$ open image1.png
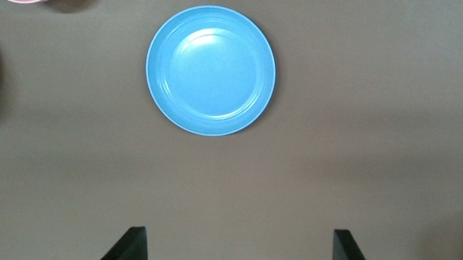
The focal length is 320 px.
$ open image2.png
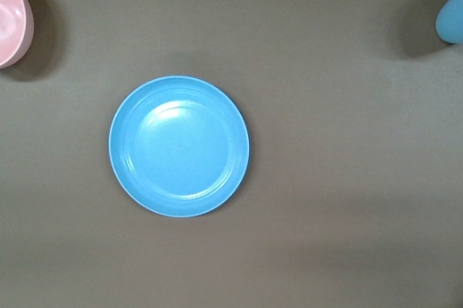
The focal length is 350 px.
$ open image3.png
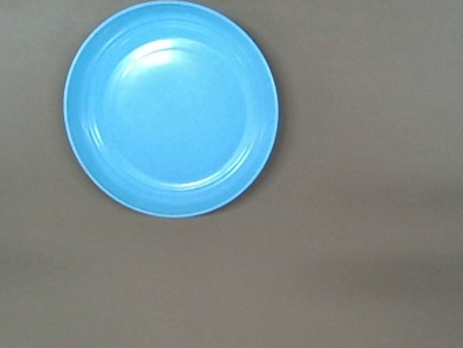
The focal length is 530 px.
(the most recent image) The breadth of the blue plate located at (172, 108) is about 20.2 centimeters.
